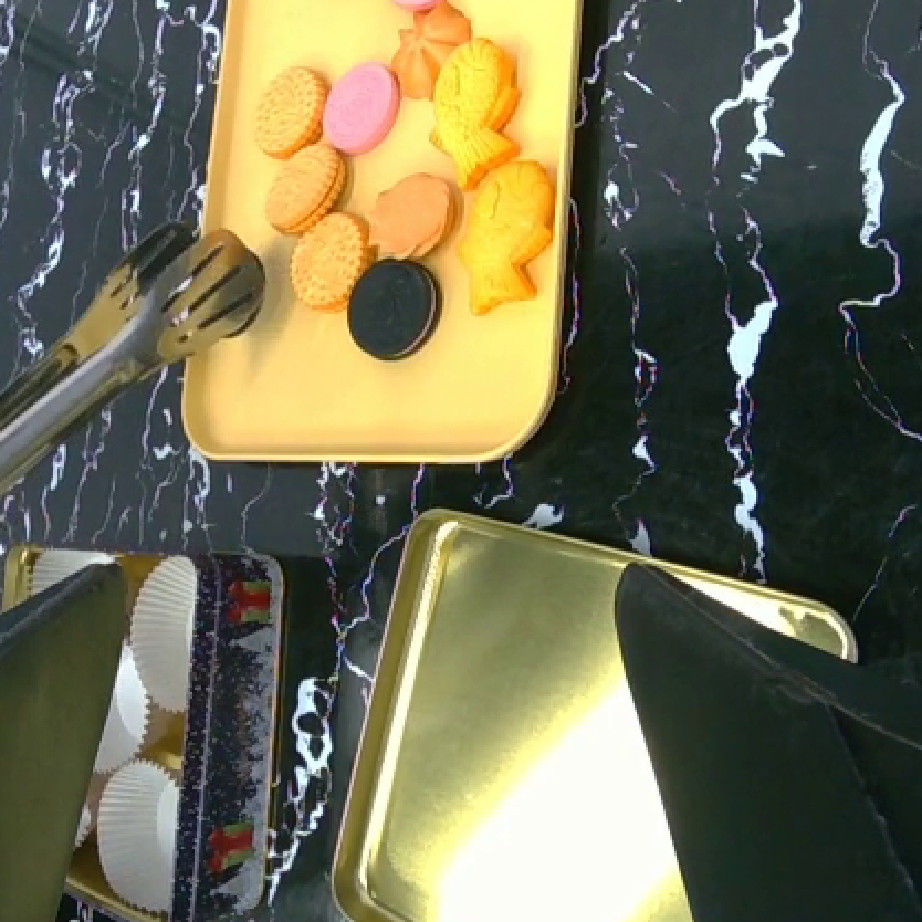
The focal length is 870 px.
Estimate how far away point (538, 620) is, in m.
0.34
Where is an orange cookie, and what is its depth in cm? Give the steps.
Pixel: (332, 255)
Edges: (305, 301), (355, 218)
Size in pixels = √((355 − 305)² + (301 − 218)²) = 97 px
True size ≈ 4.7 cm
Depth = focal length × true size / size in pixels = 870 × 4.7 / 97 = 42.2 cm
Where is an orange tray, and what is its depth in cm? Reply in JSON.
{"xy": [288, 392], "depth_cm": 43.7}
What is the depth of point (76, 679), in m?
0.12
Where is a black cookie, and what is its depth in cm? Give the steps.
Pixel: (396, 304)
Edges: (393, 259), (393, 359)
Size in pixels = 359 − 259 = 100 px
True size ≈ 4.5 cm
Depth = focal length × true size / size in pixels = 870 × 4.5 / 100 = 39.1 cm
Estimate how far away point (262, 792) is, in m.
0.41
